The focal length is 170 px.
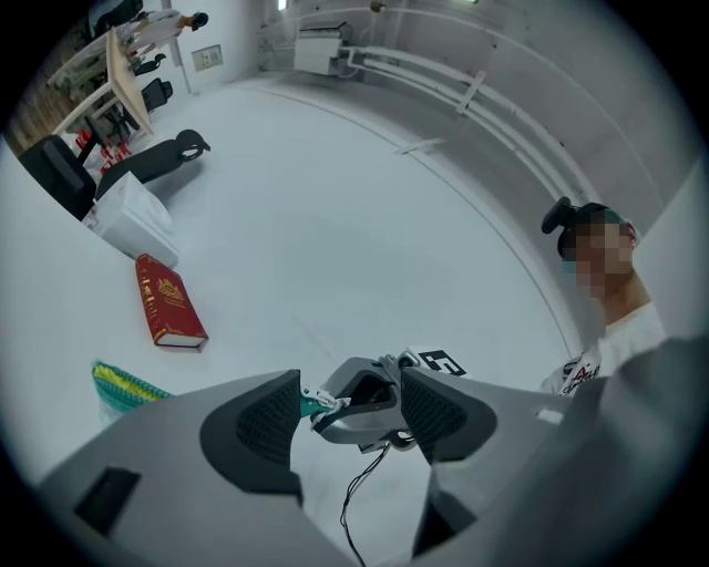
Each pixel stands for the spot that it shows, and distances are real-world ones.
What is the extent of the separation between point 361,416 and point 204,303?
597 millimetres

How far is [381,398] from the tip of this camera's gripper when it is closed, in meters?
0.086

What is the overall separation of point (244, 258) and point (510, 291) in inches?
46.35

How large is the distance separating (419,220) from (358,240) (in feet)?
1.031

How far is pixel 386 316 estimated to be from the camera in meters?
0.528

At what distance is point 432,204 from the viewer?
75.4 cm

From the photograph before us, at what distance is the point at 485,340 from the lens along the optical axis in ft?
1.831

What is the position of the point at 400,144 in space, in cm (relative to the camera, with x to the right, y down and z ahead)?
(31.6, -96.2, 92.5)

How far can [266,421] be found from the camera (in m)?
0.060

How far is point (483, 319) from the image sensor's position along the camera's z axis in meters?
0.586

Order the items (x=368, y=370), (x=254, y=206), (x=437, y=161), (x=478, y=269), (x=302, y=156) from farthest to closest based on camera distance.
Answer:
1. (x=437, y=161)
2. (x=302, y=156)
3. (x=478, y=269)
4. (x=254, y=206)
5. (x=368, y=370)

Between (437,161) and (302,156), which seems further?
(437,161)

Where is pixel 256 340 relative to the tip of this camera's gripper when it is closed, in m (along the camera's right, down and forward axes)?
(-0.294, 0.108, 0.330)

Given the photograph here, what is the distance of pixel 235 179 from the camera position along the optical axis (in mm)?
627

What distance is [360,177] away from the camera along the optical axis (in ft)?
2.403

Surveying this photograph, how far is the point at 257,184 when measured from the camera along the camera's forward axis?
0.632 m

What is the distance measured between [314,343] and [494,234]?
108.9cm

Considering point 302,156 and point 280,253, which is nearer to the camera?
point 280,253

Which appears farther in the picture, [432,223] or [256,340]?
[432,223]

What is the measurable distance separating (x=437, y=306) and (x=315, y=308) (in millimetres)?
424

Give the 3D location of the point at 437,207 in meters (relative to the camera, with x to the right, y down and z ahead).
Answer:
(0.417, -0.393, 0.751)

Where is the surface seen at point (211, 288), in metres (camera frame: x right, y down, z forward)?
(-0.476, 0.010, 0.462)

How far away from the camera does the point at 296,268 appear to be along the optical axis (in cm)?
53.2

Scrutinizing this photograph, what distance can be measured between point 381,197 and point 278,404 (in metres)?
0.799

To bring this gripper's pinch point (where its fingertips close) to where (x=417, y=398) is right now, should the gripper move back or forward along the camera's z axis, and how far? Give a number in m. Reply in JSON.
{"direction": "back", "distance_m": 0.036}

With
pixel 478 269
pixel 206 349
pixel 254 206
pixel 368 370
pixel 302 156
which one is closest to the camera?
pixel 368 370

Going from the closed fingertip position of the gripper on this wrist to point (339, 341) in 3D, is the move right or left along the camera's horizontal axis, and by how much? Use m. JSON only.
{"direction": "left", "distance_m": 0.051}
